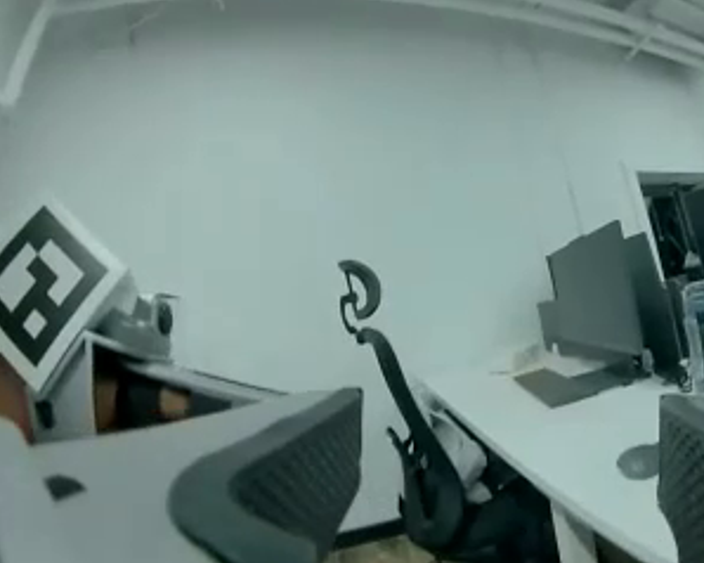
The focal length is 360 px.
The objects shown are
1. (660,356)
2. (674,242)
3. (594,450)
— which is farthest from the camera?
(674,242)

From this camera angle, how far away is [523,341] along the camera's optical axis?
171.1 centimetres

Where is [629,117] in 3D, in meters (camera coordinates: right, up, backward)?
(2.019, 1.254, -1.930)

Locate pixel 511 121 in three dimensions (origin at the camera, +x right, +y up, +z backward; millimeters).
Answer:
(931, 998, -1908)

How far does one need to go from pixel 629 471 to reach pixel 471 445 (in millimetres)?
613

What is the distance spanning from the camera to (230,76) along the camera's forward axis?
1.929 meters

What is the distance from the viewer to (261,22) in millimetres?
1990

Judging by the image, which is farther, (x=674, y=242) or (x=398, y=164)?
(x=674, y=242)

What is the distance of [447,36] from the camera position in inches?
78.74

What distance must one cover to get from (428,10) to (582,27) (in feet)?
3.677

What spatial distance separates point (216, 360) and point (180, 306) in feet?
0.947

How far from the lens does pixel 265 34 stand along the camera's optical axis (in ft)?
6.477

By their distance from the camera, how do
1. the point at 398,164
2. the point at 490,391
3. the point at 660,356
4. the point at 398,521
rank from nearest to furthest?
1. the point at 660,356
2. the point at 490,391
3. the point at 398,521
4. the point at 398,164

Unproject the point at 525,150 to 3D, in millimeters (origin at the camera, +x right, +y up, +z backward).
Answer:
(1011, 802, -1881)

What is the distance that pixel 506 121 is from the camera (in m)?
1.908

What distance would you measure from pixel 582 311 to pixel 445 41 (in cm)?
200.5

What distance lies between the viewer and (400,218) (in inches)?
71.81

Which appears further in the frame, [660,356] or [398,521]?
[398,521]

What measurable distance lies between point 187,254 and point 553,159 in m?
2.108

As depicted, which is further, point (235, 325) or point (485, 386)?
point (235, 325)

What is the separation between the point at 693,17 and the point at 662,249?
2122 mm

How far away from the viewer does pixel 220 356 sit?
5.712 ft

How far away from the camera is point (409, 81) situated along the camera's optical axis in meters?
1.938
